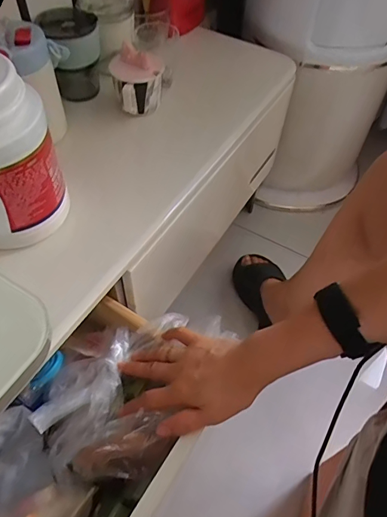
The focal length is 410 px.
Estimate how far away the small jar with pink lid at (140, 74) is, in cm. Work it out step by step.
Edge pixels: (130, 43), (130, 115)
Real size ≈ 10.7 cm
Size in pixels = 115 - 43 = 72 px
Depth = focal length * real size / size in pixels = 410 * 10.7 / 72 = 60.9 cm
